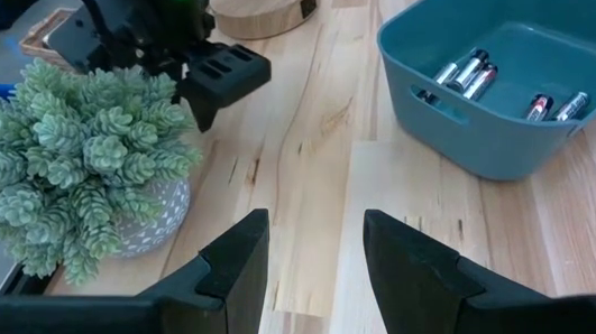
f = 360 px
In this image, which is closer: point (100, 283) or point (378, 297)? point (378, 297)
How far away from the viewer does point (101, 39) sit? 223 millimetres
Tell me if point (513, 268) is beyond 170 millimetres from the camera. (Y/N) Y
From the camera, how far is point (118, 81)? 227 millimetres
In this picture, how far from the camera is point (39, 17)? 2701 millimetres
What is the Euclidean distance between point (39, 17) and point (101, 39)? 3288 millimetres
Checking: how far is point (577, 267) from my camera right now? 225 millimetres
